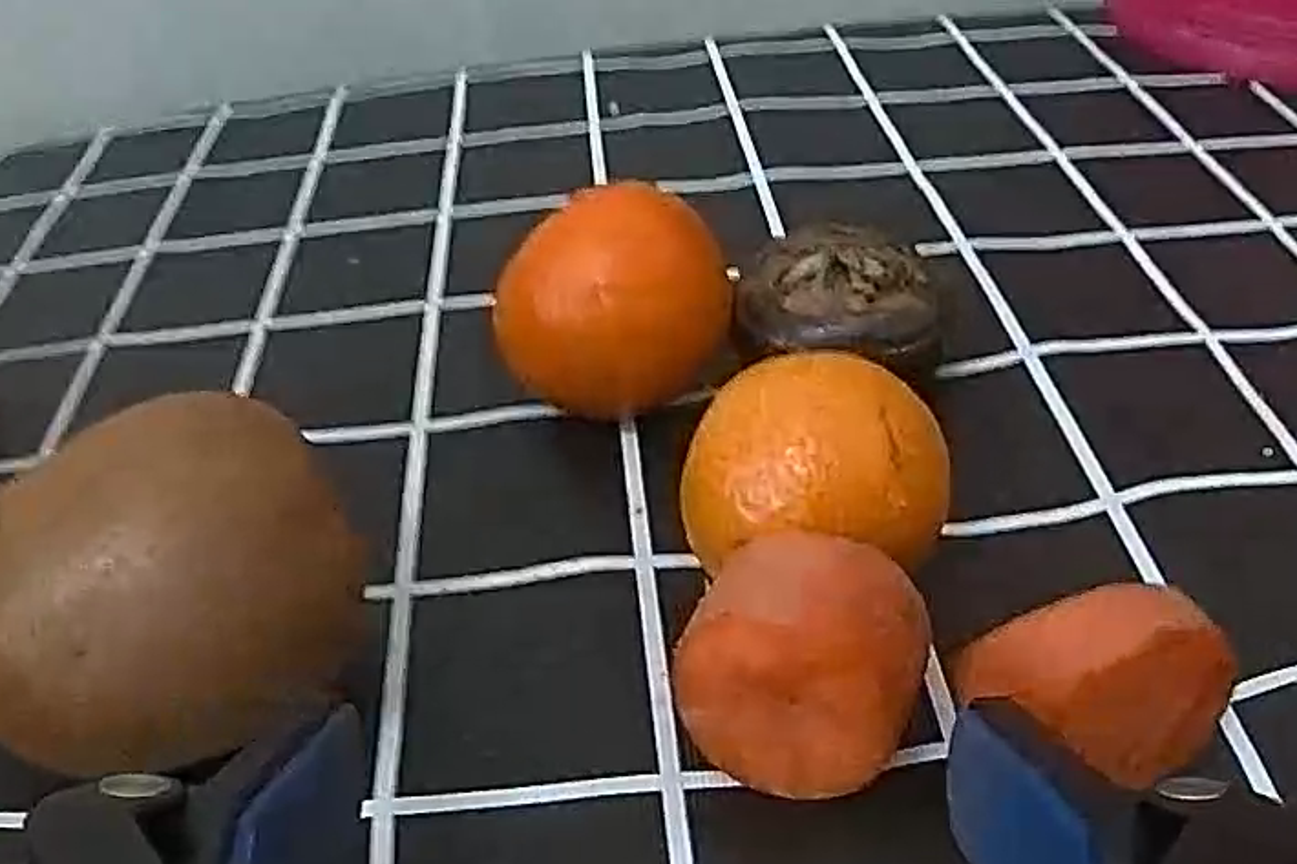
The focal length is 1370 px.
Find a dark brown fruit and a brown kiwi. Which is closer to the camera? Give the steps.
Dark brown fruit: pixel (835, 284), depth ≈ 24.7 cm
Brown kiwi: pixel (156, 598), depth ≈ 16.7 cm
Depths: 16.7 < 24.7
Closer to the camera: brown kiwi
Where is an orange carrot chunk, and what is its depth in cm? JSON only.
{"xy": [1118, 671], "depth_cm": 15.5}
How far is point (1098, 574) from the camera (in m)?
0.210
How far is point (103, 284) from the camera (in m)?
0.327
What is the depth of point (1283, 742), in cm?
17.5
